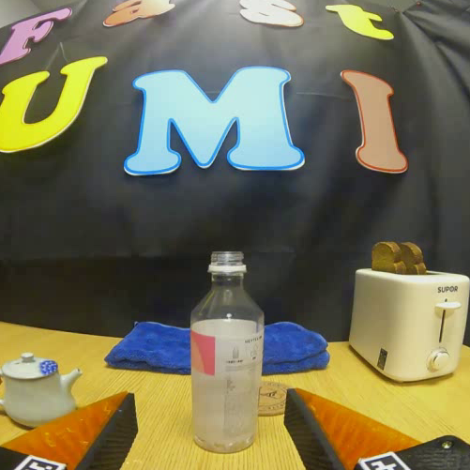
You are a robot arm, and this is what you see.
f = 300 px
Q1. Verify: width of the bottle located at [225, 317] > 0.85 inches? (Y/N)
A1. Y

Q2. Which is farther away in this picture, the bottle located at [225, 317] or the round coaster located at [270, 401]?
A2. the round coaster

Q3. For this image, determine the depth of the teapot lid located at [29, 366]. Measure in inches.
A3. about 9.3 inches

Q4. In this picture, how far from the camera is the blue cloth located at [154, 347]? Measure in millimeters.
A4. about 455 millimeters

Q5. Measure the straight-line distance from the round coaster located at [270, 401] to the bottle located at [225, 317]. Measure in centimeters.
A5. about 18.6 centimeters

